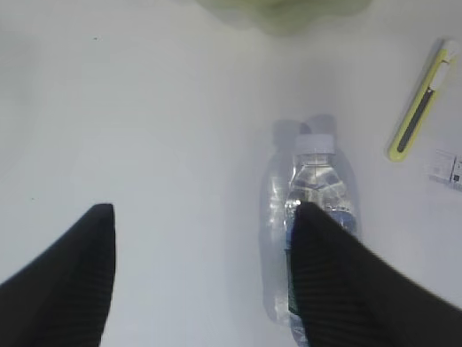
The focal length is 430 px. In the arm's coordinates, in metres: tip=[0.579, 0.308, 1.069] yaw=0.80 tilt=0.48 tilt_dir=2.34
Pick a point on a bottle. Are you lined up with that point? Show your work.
Bottle: pixel (315, 188)
Spot straight below the gripper: (194, 192)
Error right in the image ≈ 0.103 m
Error up in the image ≈ 0.006 m
Image right, in the arm's axes = (cos(yaw), sin(yaw)) = (cos(0.80), sin(0.80)) = (0.697, 0.717)
Image up, in the arm's axes = (-sin(yaw), cos(yaw)) = (-0.717, 0.697)
Move = error right × image right + error up × image up = 0.103 × (0.697, 0.717) + 0.006 × (-0.717, 0.697) = (0.067, 0.078) m
New position = tip + move = (0.579, 0.308) + (0.067, 0.078) = (0.646, 0.386) m
Distance to move = √(0.067² + 0.078²) = 0.103 m
Lined up (within 0.02 m)? 0.103 ≥ 0.02, so no
